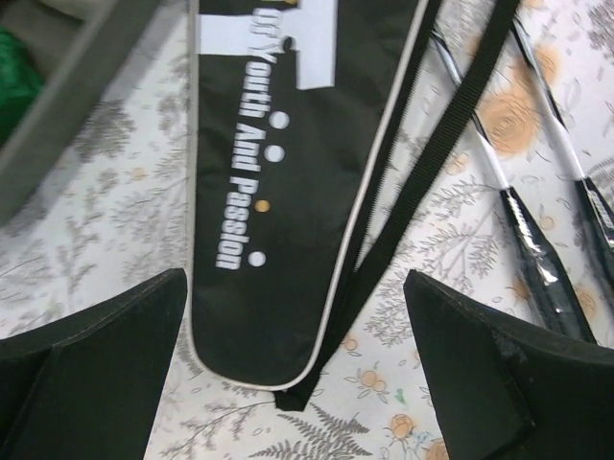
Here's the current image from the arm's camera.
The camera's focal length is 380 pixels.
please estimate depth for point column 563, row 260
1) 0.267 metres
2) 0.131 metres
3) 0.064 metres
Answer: 1) 0.267 metres
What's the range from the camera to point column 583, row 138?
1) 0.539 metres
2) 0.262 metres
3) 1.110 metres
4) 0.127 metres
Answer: 2) 0.262 metres
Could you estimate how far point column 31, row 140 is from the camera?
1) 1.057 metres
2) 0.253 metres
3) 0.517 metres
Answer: 2) 0.253 metres
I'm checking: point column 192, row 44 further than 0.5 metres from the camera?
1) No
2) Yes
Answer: 1) No
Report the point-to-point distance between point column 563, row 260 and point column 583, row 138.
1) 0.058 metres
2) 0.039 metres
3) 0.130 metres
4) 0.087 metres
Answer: 4) 0.087 metres
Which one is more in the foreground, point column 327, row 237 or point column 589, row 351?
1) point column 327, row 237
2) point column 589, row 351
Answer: 2) point column 589, row 351
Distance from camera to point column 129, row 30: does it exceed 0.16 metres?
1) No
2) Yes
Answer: 2) Yes
